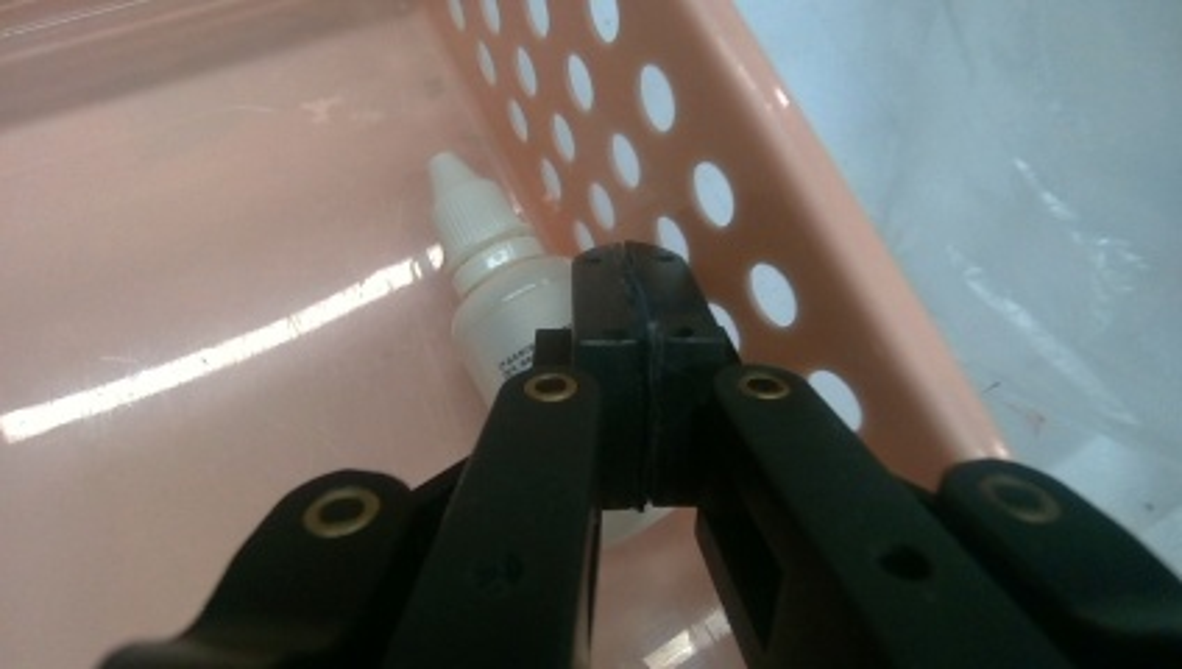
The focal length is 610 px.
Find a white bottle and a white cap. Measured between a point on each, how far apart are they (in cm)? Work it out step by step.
White bottle: at (511, 280), depth ≈ 11.2 cm
White cap: at (478, 221), depth ≈ 11.8 cm
Difference in the image plane ≈ 1.4 cm
Depth difference = 11.8 - 11.2 = 0.6 cm
Total distance = √(difference in the image plane² + depth difference²) = √(1.4² + 0.6²) = 1.5 cm
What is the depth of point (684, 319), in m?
0.07
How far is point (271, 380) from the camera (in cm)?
12.7
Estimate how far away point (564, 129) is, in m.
0.11
